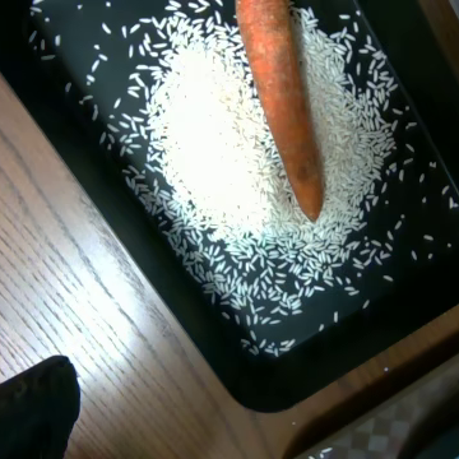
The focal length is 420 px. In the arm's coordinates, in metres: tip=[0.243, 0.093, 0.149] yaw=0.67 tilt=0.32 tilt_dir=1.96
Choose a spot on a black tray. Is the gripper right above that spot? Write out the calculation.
Black tray: pixel (270, 381)
Where the gripper would land: (244, 248)
Error right in the image ≈ 0.016 m
Error up in the image ≈ -0.081 m
Image right, in the arm's axes = (cos(yaw), sin(yaw)) = (cos(0.67), sin(0.67)) = (0.784, 0.621)
Image up, in the arm's axes = (-sin(yaw), cos(yaw)) = (-0.621, 0.784)
Move = error right × image right + error up × image up = 0.016 × (0.784, 0.621) + (-0.081) × (-0.621, 0.784) = (0.063, -0.054) m
Goal = tip + move = (0.243, 0.093) + (0.063, -0.054) = (0.306, 0.039) m
Length of the move = √(0.063² + (-0.054)²) = 0.083 m
Lined up (within 0.02 m)? 0.083 ≥ 0.02, so no
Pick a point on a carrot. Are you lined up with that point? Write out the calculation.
Carrot: pixel (264, 21)
Where the gripper would land: (244, 248)
Error right in the image ≈ 0.009 m
Error up in the image ≈ 0.121 m
Image right, in the arm's axes = (cos(yaw), sin(yaw)) = (cos(0.67), sin(0.67)) = (0.784, 0.621)
Image up, in the arm's axes = (-sin(yaw), cos(yaw)) = (-0.621, 0.784)
Move = error right × image right + error up × image up = 0.009 × (0.784, 0.621) + 0.121 × (-0.621, 0.784) = (-0.068, 0.100) m
Goal = tip + move = (0.243, 0.093) + (-0.068, 0.100) = (0.175, 0.193) m
Length of the move = √((-0.068)² + 0.100²) = 0.121 m
Lined up (within 0.02 m)? 0.121 ≥ 0.02, so no
